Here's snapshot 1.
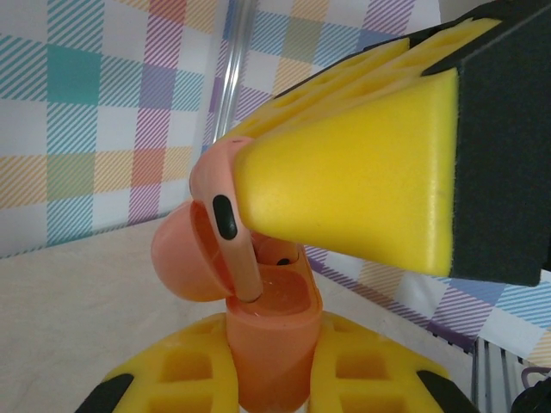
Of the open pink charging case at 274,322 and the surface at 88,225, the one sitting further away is the surface at 88,225.
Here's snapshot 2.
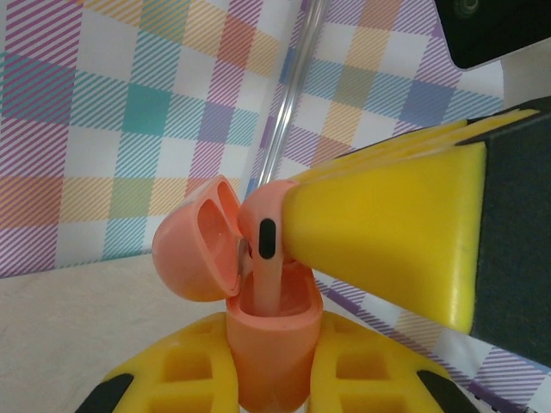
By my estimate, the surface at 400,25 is 73 centimeters from the camera.
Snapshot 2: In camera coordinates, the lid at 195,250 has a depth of 6 centimeters.
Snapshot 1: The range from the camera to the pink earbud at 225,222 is 6 centimeters.
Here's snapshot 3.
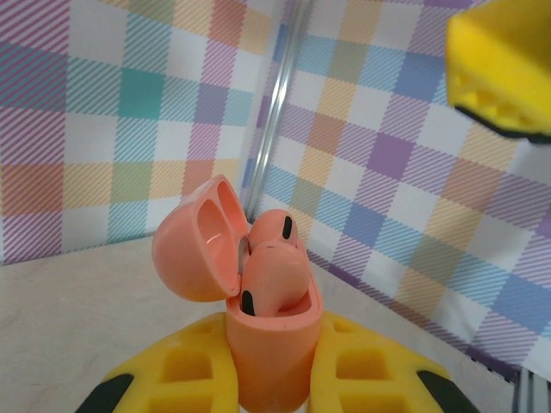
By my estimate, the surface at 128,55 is 59 centimeters from the camera.
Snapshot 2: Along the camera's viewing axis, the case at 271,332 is 6 centimeters out.
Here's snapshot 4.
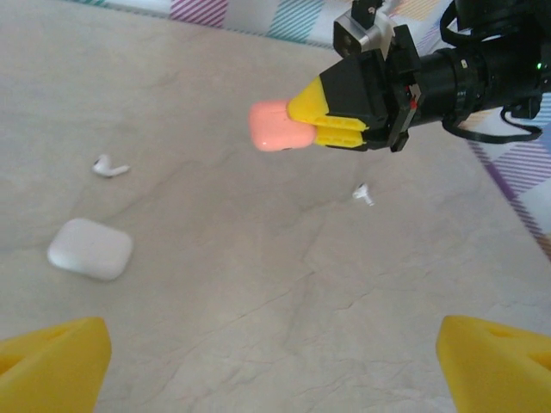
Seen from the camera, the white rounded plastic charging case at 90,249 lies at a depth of 28 centimeters.
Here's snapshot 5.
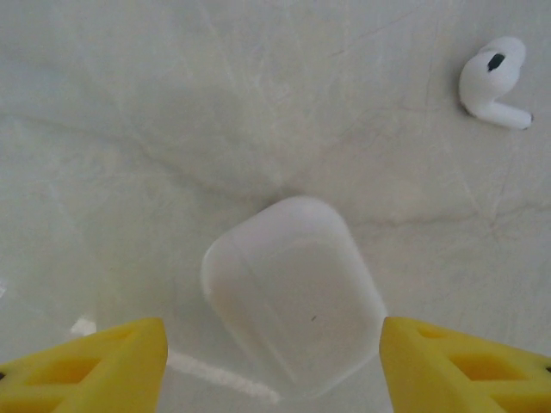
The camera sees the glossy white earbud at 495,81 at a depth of 10 centimeters.
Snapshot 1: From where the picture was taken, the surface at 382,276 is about 77 centimeters away.
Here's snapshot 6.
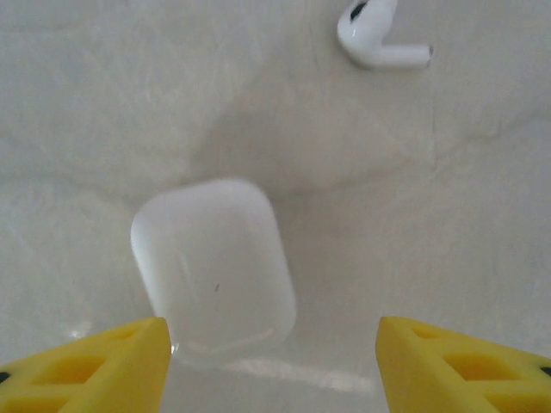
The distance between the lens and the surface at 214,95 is 11 centimeters.
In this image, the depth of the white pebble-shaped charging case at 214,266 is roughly 10 centimeters.
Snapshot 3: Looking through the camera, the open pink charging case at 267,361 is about 7 centimeters away.
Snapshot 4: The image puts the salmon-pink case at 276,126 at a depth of 29 centimeters.
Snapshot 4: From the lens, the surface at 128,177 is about 34 centimeters away.
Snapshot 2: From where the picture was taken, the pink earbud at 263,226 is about 7 centimeters away.
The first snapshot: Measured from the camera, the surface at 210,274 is 6 centimeters away.
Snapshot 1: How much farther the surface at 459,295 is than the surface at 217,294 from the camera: 62 centimeters.
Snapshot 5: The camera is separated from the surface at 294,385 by 10 centimeters.
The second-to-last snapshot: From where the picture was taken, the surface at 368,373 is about 13 centimeters away.
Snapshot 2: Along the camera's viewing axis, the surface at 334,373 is 6 centimeters out.
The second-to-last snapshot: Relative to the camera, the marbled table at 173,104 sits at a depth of 9 centimeters.
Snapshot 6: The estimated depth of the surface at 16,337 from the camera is 12 centimeters.
